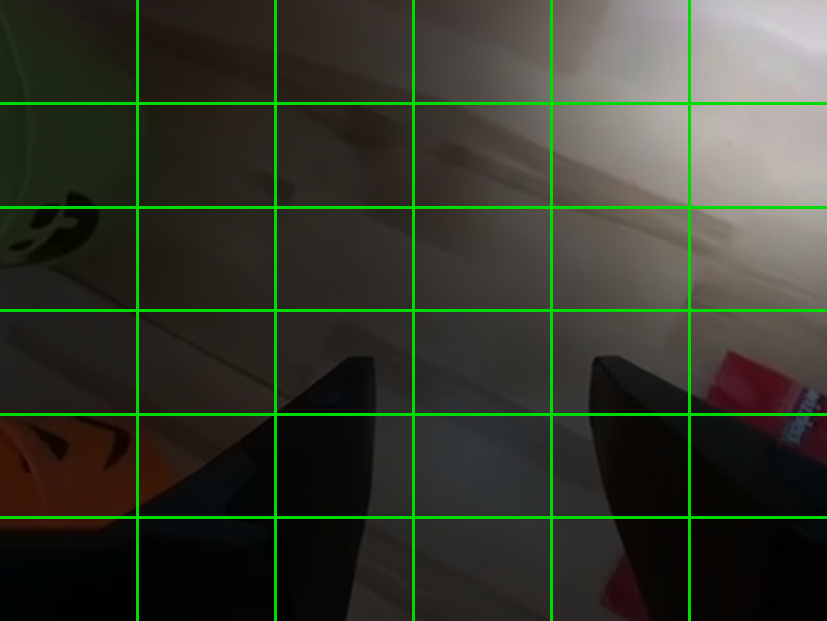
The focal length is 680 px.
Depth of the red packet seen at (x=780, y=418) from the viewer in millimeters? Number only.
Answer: 255
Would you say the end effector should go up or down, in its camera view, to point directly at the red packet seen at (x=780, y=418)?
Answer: down
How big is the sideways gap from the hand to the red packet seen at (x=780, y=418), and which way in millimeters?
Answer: 119 right
